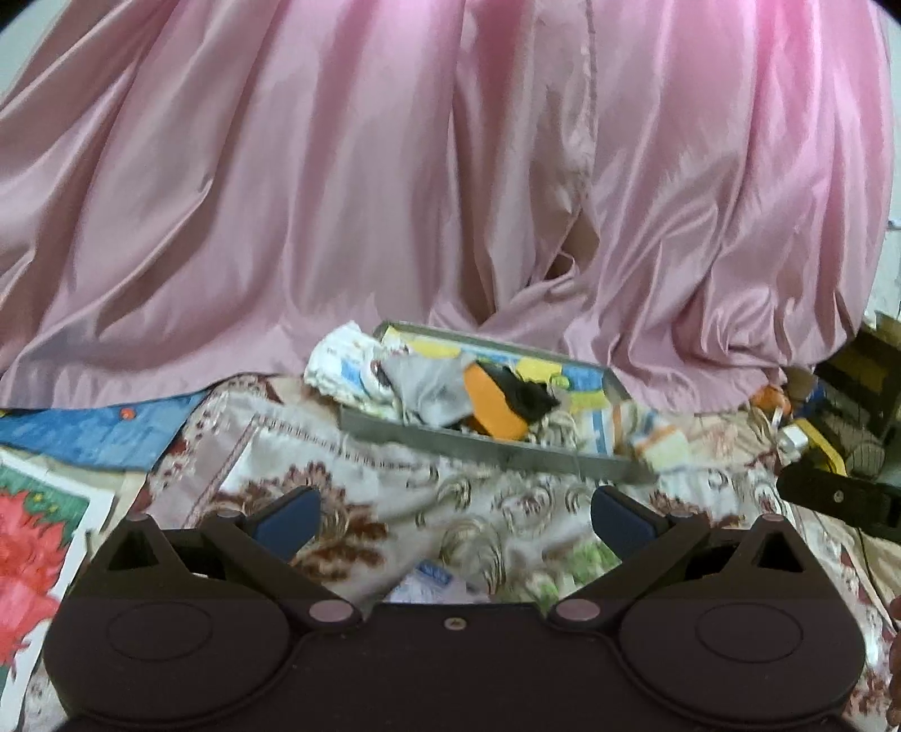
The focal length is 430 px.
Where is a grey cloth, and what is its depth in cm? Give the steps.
Pixel: (434, 389)
Endpoints: (426, 424), (427, 357)
Apparent span = √((427 − 426)² + (424 − 357)²) = 67 px
True span ≈ 6.8 cm
Distance from the camera = focal length × true span / apparent span = 430 × 6.8 / 67 = 43.6 cm
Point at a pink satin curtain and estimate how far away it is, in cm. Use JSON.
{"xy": [395, 197], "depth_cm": 54.9}
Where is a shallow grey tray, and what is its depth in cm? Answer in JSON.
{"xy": [490, 445], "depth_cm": 39.3}
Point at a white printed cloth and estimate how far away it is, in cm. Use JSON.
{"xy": [338, 366], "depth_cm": 40.5}
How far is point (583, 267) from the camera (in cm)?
62.5
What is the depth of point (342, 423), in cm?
39.9
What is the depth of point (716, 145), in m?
0.543
